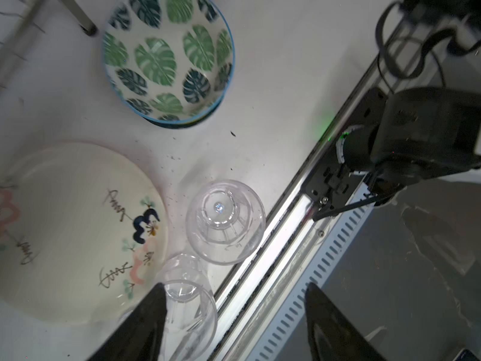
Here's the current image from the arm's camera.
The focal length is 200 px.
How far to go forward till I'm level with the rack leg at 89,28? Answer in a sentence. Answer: To be level with the rack leg at 89,28, the gripper must still advance 24.9 cm.
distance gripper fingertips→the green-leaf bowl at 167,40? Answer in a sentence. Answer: From the end effector fingertips to the green-leaf bowl at 167,40 it is 24.8 cm.
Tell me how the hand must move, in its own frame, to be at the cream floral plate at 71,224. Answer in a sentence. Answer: Using the gripper's own axes, the move from the fingertips to the cream floral plate at 71,224 is 19.4 cm left, 7.2 cm down and 13.6 cm forward.
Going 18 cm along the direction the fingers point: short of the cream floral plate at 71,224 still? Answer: no
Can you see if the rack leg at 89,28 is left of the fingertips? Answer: yes
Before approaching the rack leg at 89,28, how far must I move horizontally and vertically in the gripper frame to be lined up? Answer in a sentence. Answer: The alignment correction needed for the rack leg at 89,28 in the gripper's own frame is 17.9 cm left and 12.9 cm up.
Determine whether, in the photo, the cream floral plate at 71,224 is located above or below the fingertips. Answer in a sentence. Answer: The cream floral plate at 71,224 appears above the fingertips in the photo.
